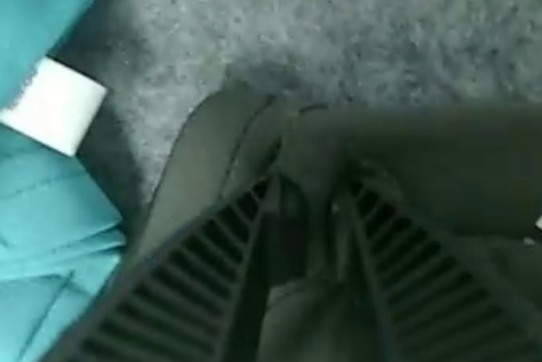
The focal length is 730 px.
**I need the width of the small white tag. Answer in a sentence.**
That'd be about 1.3 cm.

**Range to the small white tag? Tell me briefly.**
Roughly 12.6 cm.

